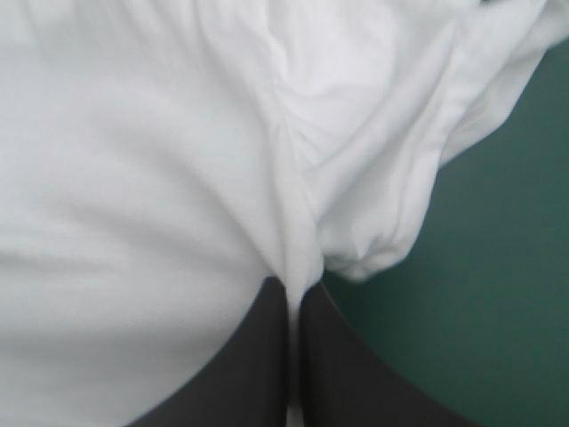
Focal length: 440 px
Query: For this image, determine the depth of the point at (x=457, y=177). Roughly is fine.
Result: 23 centimetres
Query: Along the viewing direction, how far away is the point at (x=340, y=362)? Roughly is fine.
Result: 8 centimetres
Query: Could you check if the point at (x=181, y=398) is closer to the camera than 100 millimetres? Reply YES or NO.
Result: YES
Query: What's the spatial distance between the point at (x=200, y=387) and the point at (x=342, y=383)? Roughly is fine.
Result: 2 centimetres
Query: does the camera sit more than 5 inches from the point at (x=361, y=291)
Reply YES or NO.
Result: YES
